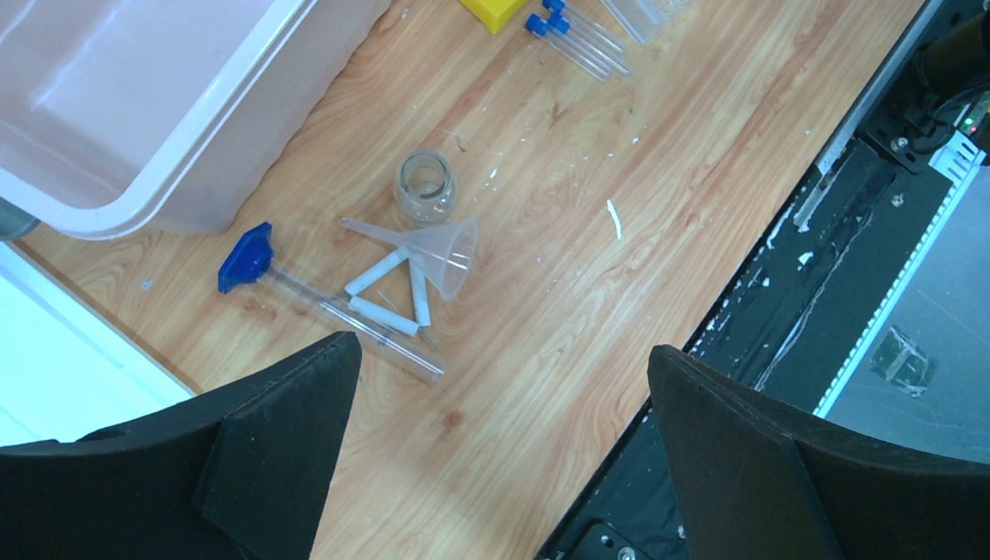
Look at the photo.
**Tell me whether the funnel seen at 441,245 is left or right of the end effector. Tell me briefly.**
The answer is left.

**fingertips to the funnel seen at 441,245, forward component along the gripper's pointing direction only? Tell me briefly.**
175 millimetres in the pointing direction.

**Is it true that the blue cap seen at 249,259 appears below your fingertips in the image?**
No.

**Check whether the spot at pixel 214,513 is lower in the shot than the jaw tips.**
Yes.

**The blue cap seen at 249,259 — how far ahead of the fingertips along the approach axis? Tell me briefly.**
Close to 146 millimetres.

